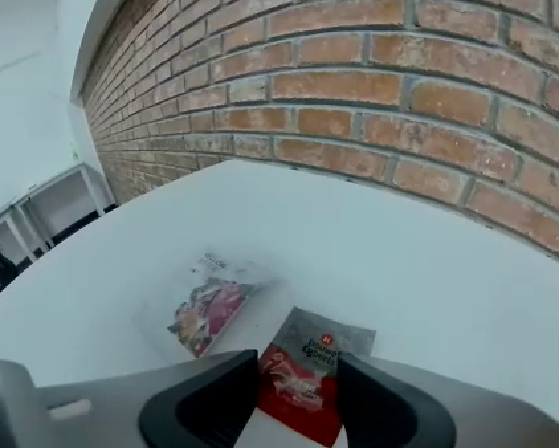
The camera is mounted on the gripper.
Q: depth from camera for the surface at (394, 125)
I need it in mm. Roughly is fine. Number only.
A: 254
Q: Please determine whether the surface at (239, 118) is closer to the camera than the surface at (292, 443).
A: No
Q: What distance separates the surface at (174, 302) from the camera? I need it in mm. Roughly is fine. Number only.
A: 144
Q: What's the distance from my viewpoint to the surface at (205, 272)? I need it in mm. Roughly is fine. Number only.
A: 169
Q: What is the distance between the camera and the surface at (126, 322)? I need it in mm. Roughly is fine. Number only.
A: 129
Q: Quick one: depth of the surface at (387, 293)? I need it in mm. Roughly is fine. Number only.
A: 139
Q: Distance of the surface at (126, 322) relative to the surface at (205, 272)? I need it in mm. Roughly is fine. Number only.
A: 80
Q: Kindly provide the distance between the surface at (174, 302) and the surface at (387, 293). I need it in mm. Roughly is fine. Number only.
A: 173
